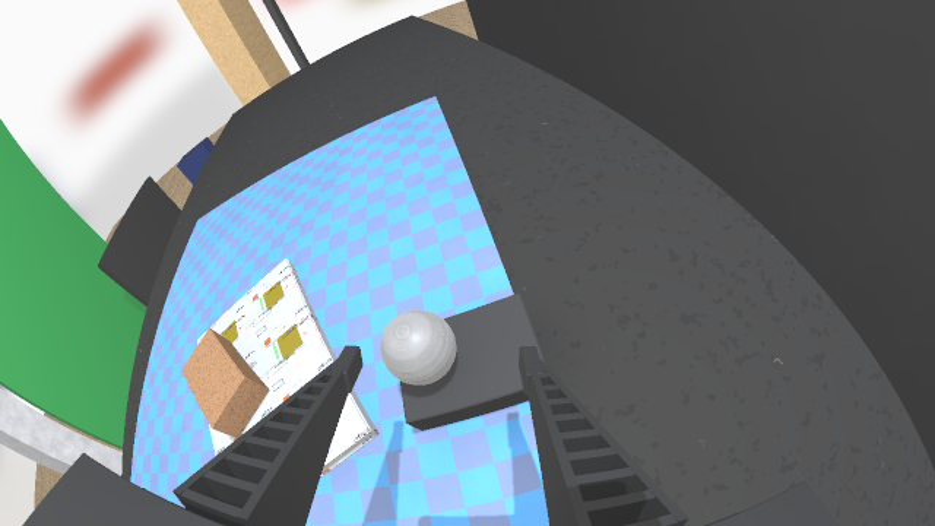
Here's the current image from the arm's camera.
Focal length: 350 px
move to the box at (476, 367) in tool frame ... 1.3 cm to the right, then 3.2 cm down, then 4.0 cm forward
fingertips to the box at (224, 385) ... 16.2 cm
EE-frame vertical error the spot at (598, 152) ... 6.3 cm up
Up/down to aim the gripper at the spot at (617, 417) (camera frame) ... down
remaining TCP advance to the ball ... 2.5 cm
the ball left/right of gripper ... left
